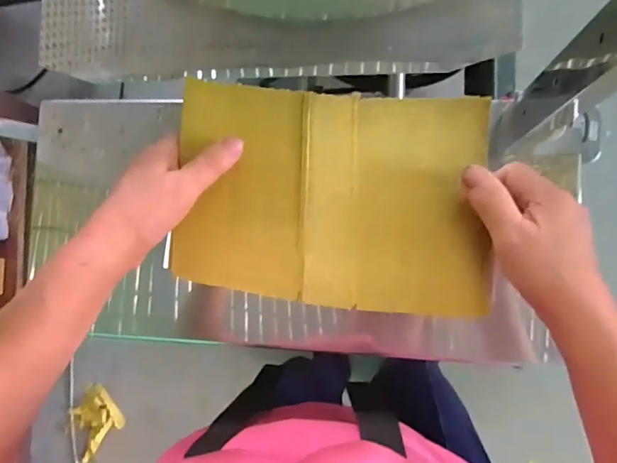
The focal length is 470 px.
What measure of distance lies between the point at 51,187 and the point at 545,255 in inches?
20.16

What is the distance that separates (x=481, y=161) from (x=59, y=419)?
132.7 cm

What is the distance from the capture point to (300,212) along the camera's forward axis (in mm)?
356

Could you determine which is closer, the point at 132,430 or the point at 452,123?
the point at 452,123

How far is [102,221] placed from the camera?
32.3 cm

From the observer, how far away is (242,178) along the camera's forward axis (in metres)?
0.364

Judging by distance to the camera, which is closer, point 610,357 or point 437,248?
point 610,357

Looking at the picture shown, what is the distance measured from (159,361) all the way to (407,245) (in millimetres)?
1092

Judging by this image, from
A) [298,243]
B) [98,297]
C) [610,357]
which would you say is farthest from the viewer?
[298,243]

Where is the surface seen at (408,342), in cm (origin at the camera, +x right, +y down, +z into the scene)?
(20.3, 22.4, 94.4)

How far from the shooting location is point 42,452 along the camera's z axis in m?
1.229

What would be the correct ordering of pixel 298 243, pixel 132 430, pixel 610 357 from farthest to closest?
pixel 132 430 > pixel 298 243 > pixel 610 357

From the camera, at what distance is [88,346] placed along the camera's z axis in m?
1.242

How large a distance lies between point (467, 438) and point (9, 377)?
0.439m

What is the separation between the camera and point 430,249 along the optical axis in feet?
1.129

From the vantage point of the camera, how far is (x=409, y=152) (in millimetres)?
350

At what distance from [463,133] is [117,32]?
76.0cm

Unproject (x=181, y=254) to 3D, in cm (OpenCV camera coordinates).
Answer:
(-9.9, 1.8, 36.4)

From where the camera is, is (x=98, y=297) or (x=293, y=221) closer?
(x=98, y=297)

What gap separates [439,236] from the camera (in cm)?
34.3

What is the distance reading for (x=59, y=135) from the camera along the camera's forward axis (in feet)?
1.692

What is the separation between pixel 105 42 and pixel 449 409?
83.9cm

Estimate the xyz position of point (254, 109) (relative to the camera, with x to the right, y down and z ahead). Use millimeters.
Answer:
(-42, -95, 363)
